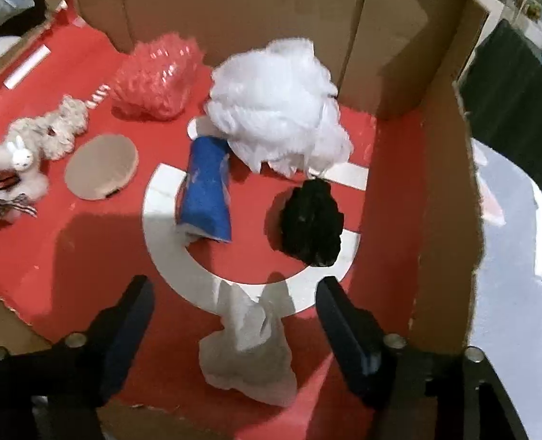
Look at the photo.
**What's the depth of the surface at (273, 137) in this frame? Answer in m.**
roughly 0.16 m

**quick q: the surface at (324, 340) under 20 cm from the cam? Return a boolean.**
true

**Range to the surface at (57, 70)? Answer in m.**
roughly 0.20 m

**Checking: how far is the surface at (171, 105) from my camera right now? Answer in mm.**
roughly 185 mm

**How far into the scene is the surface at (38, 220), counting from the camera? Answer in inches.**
roughly 6 in

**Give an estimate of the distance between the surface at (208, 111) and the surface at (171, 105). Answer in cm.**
roughly 4 cm

